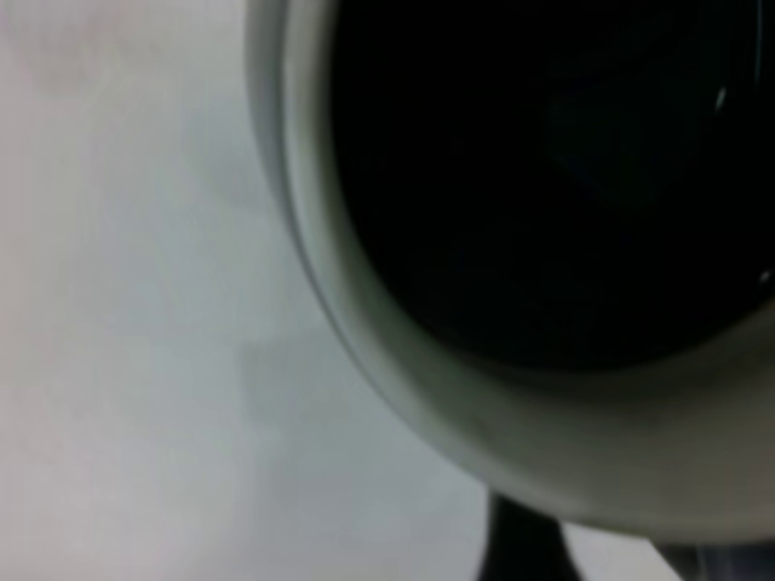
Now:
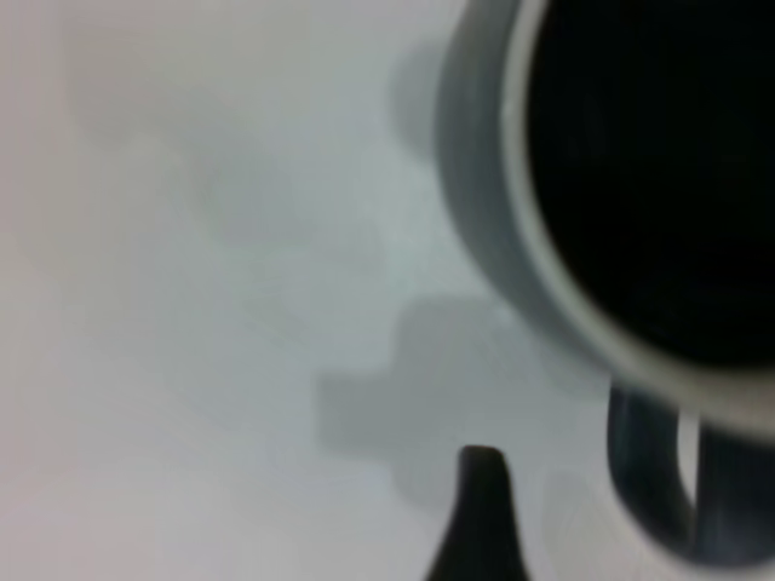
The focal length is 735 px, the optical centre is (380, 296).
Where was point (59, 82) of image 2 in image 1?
out of view
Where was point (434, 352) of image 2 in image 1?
out of view
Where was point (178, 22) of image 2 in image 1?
out of view
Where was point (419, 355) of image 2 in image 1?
out of view
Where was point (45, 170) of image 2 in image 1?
out of view
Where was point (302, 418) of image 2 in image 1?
out of view
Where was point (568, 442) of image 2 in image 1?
out of view
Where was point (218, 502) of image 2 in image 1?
out of view
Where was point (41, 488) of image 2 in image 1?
out of view
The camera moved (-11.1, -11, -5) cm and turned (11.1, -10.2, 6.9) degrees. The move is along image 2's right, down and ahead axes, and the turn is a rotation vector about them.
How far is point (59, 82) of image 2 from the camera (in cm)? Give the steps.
Match in image 1: out of view, so can't triangulate
Depth ≈ 20.7 cm
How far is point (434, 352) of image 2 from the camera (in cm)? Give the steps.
Match in image 1: out of view, so can't triangulate
Depth ≈ 21.9 cm
